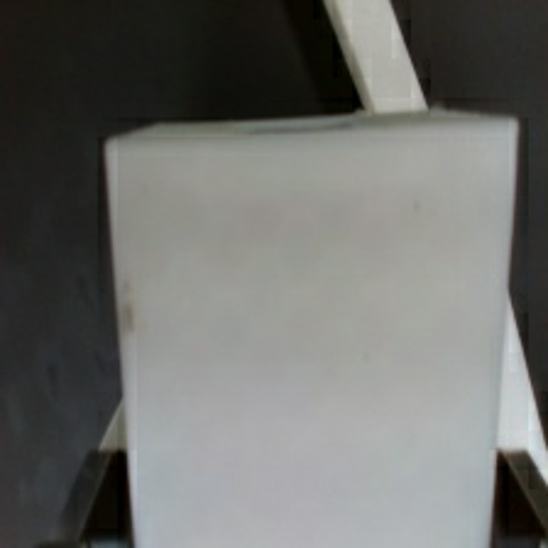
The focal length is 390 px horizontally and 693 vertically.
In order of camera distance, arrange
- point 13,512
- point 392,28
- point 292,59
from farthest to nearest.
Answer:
1. point 13,512
2. point 292,59
3. point 392,28

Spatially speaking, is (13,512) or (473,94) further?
(13,512)

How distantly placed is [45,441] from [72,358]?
0.039 m

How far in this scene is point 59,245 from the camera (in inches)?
9.00

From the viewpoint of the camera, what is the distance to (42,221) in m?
0.227

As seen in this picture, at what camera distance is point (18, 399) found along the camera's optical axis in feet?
0.798

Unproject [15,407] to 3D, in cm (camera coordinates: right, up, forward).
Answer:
(-16.5, -4.9, 24.4)

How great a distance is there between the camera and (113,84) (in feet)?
0.706

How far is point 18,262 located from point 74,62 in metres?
0.077

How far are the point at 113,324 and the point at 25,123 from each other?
0.261 ft

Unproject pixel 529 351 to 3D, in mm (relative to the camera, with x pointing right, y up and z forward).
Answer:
(152, -28, 234)

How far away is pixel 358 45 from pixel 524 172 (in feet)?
0.363

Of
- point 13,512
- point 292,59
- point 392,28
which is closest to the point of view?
point 392,28

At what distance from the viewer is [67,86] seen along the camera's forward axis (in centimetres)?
21.6

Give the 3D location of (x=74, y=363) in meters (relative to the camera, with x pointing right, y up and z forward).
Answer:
(-0.125, -0.032, 0.239)

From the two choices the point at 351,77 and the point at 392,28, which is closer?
the point at 392,28

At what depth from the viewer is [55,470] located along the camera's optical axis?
0.820ft

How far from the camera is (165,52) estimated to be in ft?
0.697

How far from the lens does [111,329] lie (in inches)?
9.28

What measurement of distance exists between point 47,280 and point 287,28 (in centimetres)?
16.4

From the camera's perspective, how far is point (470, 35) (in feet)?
0.687

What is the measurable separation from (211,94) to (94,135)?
0.068 m
